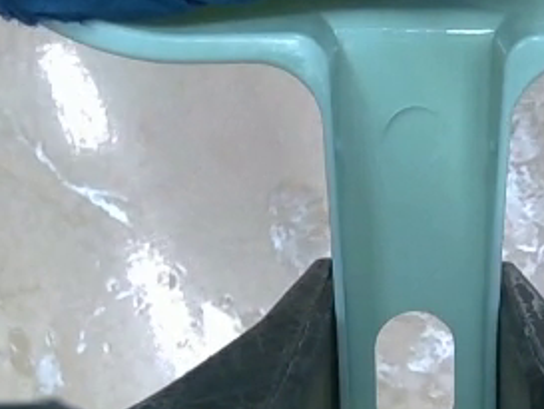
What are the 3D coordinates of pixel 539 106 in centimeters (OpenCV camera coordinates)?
(11.0, -4.0, 31.0)

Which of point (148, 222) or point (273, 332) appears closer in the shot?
point (273, 332)

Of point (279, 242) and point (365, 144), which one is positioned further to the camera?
point (279, 242)

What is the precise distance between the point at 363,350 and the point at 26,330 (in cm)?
23.3

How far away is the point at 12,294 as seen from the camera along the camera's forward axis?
330 mm

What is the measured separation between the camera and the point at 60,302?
32.8cm

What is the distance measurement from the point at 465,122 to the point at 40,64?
25.1cm

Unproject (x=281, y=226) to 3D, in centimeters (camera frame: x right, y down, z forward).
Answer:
(0.5, 0.9, 32.0)

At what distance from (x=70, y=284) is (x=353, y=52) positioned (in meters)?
0.240

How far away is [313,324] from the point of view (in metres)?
0.109

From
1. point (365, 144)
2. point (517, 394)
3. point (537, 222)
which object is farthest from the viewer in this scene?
point (537, 222)

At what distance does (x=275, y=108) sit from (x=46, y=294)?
115 mm

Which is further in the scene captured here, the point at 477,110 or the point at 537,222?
the point at 537,222

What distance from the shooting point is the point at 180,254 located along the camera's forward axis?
1.062 ft

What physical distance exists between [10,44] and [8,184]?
5.5cm

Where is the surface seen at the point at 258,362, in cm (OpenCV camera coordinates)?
(-0.1, 1.9, 9.7)

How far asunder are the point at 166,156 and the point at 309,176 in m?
0.057

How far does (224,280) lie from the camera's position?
12.69 inches

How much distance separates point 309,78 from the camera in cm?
10.7

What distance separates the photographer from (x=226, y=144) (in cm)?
32.2

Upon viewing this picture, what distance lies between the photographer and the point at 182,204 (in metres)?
0.324

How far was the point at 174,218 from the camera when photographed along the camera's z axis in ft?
1.063

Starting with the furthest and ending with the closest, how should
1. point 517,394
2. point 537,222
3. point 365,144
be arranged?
point 537,222
point 365,144
point 517,394
